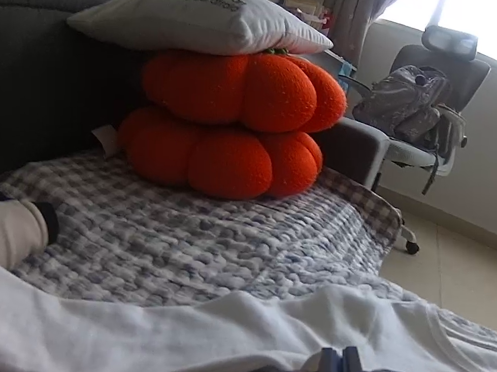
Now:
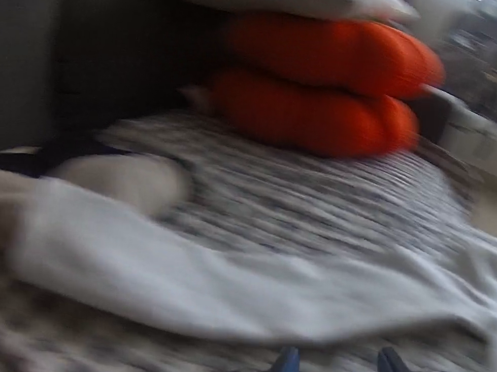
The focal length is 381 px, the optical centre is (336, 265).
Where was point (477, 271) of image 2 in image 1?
[334, 318]
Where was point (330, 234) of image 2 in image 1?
[184, 280]
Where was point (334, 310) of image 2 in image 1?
[149, 363]
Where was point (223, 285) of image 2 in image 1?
[52, 331]
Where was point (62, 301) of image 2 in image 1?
out of view
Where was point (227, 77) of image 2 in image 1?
[133, 118]
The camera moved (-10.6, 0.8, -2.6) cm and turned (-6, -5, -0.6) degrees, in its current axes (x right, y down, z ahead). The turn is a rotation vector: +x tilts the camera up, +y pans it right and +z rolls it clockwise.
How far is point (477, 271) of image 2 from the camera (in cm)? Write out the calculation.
Same point in image 1: (334, 318)
Lens distortion: too large to triangulate
Depth ~ 33.4 cm
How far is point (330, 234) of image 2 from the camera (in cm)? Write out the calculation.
Same point in image 1: (184, 280)
Lens distortion: too large to triangulate
Depth ~ 37.2 cm
